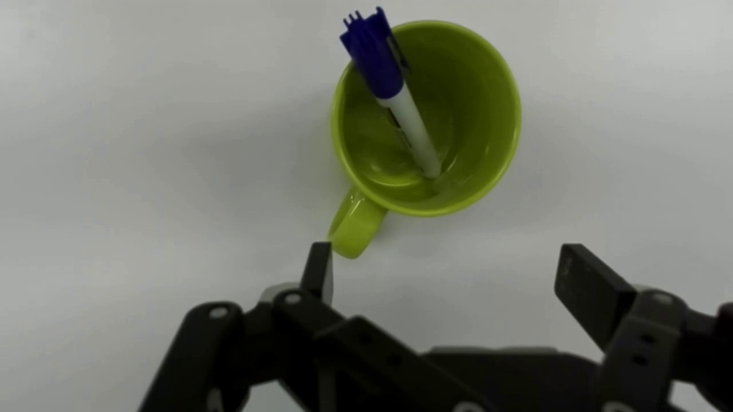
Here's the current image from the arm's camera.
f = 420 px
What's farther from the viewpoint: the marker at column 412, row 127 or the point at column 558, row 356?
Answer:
The marker at column 412, row 127
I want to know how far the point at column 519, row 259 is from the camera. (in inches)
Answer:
11.4 in
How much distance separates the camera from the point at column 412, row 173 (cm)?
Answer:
27.5 cm
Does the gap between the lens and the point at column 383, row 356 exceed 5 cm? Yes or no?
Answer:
Yes
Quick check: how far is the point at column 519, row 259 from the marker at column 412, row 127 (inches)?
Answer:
5.3 in
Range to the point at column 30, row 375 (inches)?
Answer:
10.7 in
